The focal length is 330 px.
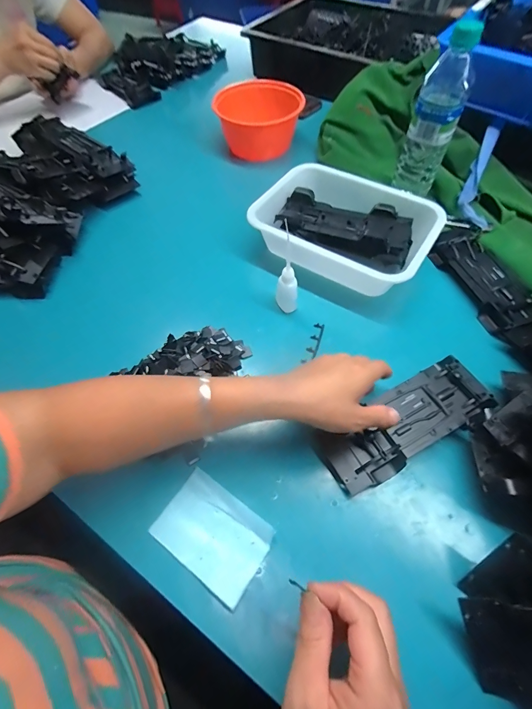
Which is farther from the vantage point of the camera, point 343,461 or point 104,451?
point 343,461

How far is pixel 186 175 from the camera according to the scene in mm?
676

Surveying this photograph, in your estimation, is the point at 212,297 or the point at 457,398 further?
the point at 212,297

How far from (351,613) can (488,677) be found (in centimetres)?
14.6

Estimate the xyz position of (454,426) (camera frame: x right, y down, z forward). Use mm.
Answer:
(197, 76, 341)

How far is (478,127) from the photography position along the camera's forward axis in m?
0.523

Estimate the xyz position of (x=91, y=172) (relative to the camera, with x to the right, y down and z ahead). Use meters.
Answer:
(-0.291, -0.305, 0.545)

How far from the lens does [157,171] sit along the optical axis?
67.5 cm

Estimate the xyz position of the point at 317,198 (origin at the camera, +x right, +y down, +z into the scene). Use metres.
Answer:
(0.082, -0.249, 0.519)

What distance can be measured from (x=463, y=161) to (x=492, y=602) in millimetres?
627

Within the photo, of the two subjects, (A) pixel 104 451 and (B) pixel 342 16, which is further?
(B) pixel 342 16

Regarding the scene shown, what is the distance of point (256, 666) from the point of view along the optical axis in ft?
0.837

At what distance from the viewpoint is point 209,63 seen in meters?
0.855

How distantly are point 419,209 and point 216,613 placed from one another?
54.6 cm

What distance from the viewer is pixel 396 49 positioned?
2.292ft

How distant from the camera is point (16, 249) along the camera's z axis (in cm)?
44.4

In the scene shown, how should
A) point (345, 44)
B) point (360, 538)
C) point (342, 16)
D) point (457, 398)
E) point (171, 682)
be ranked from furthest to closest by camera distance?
point (342, 16), point (345, 44), point (171, 682), point (457, 398), point (360, 538)

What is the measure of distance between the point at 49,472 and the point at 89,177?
504 millimetres

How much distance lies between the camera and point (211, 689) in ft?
1.332

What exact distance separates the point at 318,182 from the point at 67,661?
1.990ft

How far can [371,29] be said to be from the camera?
0.687 m

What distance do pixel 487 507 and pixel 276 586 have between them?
0.704ft

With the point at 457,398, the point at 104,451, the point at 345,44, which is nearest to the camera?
the point at 104,451
